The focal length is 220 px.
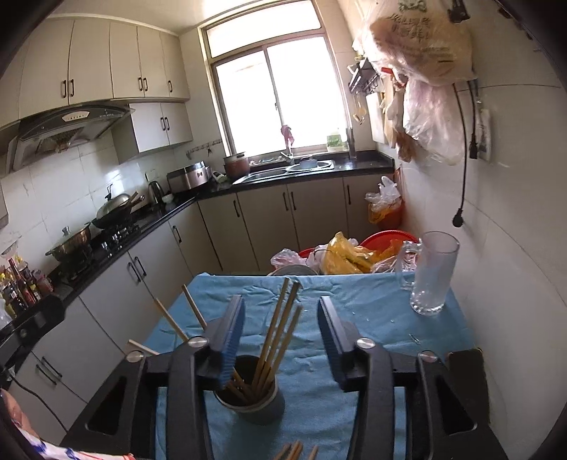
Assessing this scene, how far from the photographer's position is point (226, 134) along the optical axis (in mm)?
1869

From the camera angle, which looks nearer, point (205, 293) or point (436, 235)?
point (436, 235)

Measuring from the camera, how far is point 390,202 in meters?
1.032

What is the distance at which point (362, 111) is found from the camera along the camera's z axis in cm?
132.7

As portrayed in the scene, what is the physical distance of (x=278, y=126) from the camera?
1.771 metres

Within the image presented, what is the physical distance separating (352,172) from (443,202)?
2.415 feet

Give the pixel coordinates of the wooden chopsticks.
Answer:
(274, 348)

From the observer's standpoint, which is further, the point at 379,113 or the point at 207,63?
the point at 207,63

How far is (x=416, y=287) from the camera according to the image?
1.173 ft

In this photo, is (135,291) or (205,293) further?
(135,291)

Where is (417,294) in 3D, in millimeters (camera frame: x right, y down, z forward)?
(271, 97, 357)

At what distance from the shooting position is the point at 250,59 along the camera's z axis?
1469mm

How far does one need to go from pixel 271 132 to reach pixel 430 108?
1.656 m

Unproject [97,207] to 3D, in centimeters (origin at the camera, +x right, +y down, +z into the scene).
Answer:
(-133.5, -27.0, 116.4)

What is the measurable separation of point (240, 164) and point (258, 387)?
1.757m

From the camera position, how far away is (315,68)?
1.406m

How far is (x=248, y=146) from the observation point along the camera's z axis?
1930mm

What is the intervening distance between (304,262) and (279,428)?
2.323 feet
